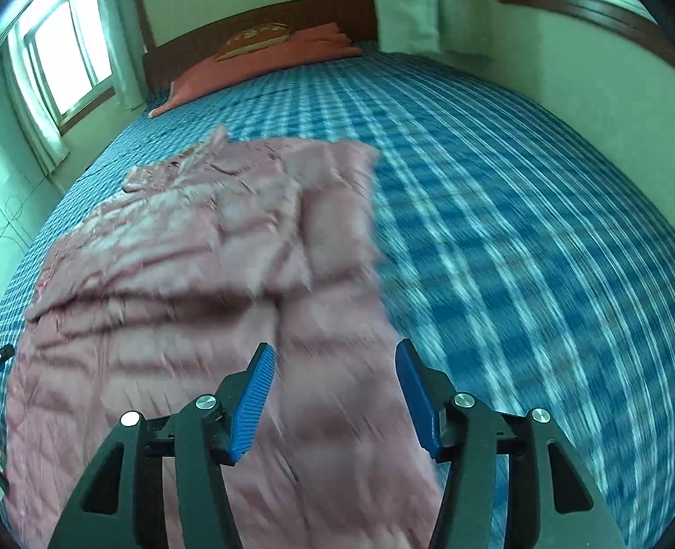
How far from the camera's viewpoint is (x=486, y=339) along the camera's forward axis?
154 mm

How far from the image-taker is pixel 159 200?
11.06 inches

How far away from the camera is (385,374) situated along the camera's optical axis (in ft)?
0.44

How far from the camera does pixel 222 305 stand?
6.97 inches

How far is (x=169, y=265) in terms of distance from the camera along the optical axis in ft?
0.67

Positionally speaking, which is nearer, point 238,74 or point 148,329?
point 148,329

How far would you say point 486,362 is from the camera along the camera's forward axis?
0.14 metres

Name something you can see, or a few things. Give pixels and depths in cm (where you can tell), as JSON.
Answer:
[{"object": "jacket", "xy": [197, 271], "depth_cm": 19.4}, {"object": "sheet", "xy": [510, 203], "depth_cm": 22.5}, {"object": "window", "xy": [64, 61]}]

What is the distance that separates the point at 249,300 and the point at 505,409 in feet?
0.58

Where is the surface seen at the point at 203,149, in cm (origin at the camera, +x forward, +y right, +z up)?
(34.5, -20.1, 19.0)

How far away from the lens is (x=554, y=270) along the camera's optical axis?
0.571 feet

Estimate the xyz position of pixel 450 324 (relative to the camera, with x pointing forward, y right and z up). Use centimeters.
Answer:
(16.4, 7.4, -3.2)

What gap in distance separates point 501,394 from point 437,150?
0.914 feet

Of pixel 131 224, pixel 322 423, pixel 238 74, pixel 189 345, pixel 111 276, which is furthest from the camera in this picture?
pixel 238 74

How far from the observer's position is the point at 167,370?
15.4 cm

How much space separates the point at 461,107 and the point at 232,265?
47.5 centimetres

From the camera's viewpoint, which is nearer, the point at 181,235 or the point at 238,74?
the point at 181,235

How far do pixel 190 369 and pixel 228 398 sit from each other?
9.9cm
